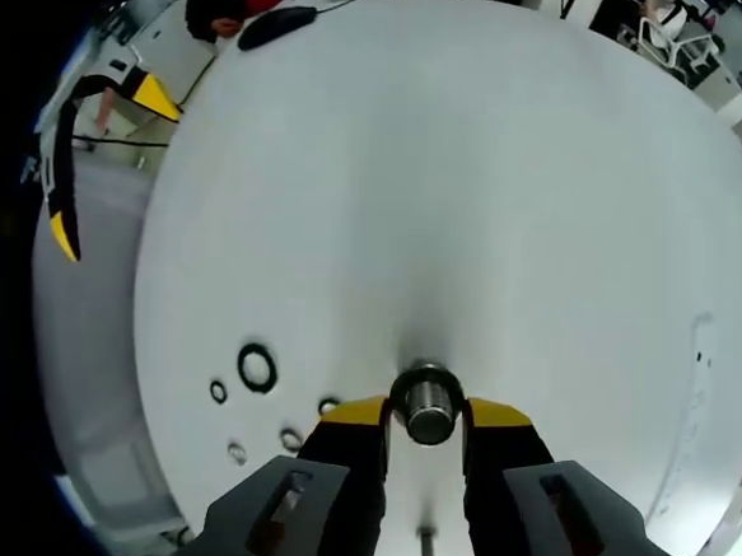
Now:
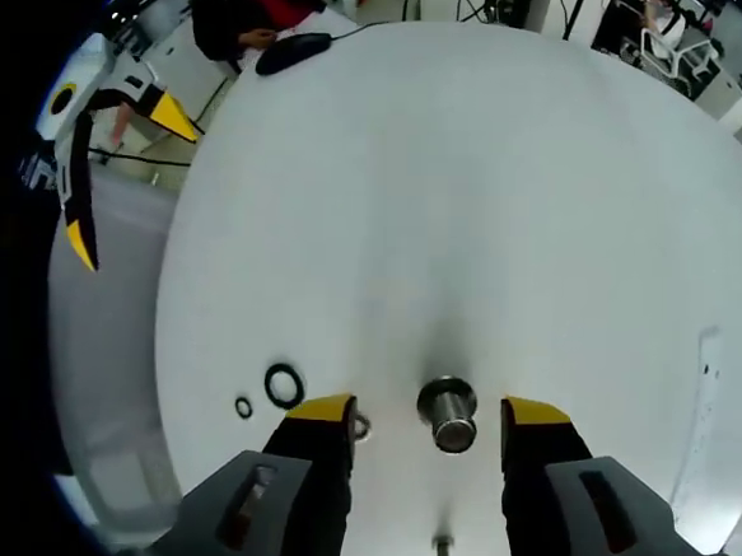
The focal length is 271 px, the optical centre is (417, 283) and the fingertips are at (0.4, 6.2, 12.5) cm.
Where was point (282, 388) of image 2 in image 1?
[255, 370]
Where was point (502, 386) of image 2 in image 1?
[480, 378]
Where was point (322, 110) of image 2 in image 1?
[304, 84]
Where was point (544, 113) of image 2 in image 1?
[534, 95]
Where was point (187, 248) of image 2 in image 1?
[164, 231]
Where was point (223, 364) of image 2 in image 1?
[198, 347]
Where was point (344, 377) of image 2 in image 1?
[318, 361]
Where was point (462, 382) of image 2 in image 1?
[441, 372]
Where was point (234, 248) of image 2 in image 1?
[210, 229]
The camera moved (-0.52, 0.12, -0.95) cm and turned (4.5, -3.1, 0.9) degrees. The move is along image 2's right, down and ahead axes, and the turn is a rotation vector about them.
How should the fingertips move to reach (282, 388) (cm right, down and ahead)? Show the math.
In image 1: (255, 370)
Lens distortion: too large to triangulate
Estimated depth ≈ 16.5 cm
Right of the camera ≈ -9.6 cm
Down from the camera ≈ 7.5 cm
From the fingertips = (right, down, depth) − fingertips = (-9.6, 7.5, 16.5) − (0.4, 6.2, 12.5) = (-10.0, 1.3, 4.0) cm
Between the fingers? no
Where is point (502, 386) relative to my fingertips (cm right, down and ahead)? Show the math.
In image 1: (480, 378)
Lens distortion: too large to triangulate
Estimated depth ≈ 16.0 cm
Right of the camera ≈ 5.5 cm
Down from the camera ≈ 6.7 cm
From the fingertips = (right, down, depth) − fingertips = (5.5, 6.7, 16.0) − (0.4, 6.2, 12.5) = (5.1, 0.5, 3.5) cm
Between the fingers? no
